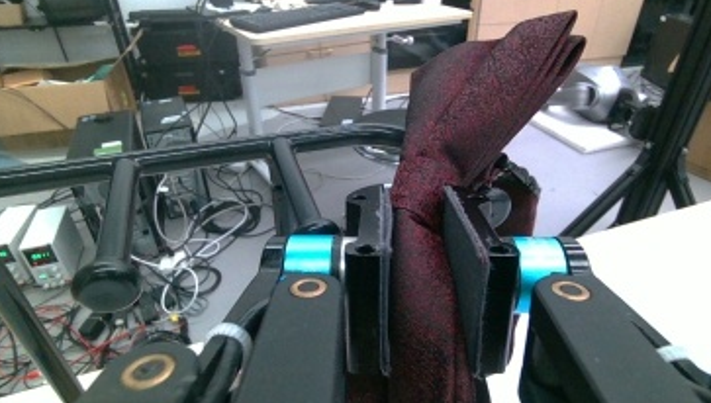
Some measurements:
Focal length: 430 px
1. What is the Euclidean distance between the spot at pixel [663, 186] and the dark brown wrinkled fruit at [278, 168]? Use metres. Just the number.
Not in view
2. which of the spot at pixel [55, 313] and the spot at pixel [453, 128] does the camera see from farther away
spot at pixel [55, 313]
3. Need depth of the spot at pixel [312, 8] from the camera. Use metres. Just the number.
1.37
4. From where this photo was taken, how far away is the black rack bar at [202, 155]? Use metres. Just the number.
0.13
